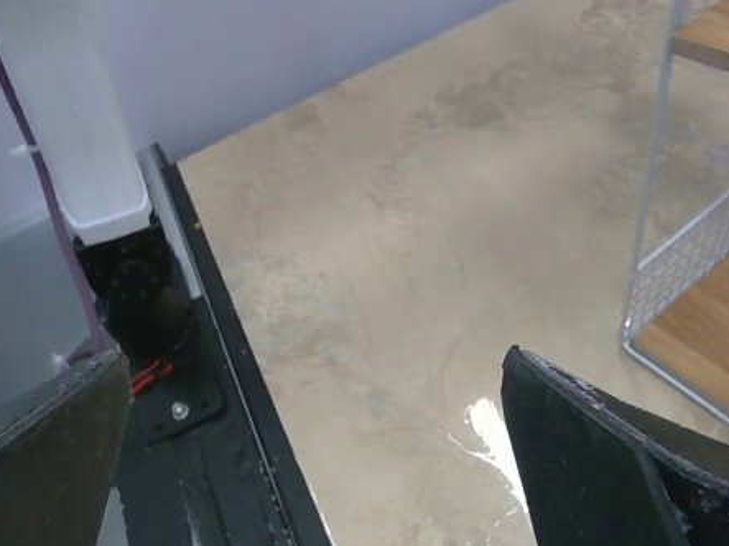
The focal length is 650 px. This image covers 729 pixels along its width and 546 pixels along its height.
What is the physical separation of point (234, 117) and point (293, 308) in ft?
1.048

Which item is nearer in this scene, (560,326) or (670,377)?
(670,377)

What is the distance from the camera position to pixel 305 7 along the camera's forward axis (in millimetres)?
715

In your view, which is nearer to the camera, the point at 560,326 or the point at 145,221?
the point at 145,221

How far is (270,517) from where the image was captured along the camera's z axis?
1.427 feet

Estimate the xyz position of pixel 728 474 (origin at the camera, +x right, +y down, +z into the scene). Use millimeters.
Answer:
(43, 24, 79)

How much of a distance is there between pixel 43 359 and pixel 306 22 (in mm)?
455

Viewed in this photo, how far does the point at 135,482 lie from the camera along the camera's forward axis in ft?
1.536

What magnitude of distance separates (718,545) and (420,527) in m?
0.368

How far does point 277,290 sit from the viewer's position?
0.570 m

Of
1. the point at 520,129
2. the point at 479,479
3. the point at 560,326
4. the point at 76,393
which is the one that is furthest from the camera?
the point at 520,129

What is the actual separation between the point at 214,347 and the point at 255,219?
0.500ft

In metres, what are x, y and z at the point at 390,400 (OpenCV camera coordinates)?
(0.019, 0.094, 0.476)

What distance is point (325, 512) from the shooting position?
43.3 cm

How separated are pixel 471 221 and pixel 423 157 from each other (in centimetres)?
10.2

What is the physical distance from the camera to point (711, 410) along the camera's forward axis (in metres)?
0.419

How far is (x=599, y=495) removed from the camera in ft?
0.327

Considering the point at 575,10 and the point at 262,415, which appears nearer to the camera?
the point at 262,415

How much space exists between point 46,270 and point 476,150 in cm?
45.2

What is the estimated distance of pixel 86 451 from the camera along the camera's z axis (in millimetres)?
119

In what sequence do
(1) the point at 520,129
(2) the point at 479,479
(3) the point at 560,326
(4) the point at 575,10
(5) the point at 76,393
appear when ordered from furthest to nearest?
(4) the point at 575,10
(1) the point at 520,129
(3) the point at 560,326
(2) the point at 479,479
(5) the point at 76,393

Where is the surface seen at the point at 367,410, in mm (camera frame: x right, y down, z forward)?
(2, 101, 476)

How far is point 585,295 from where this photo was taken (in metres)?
0.498
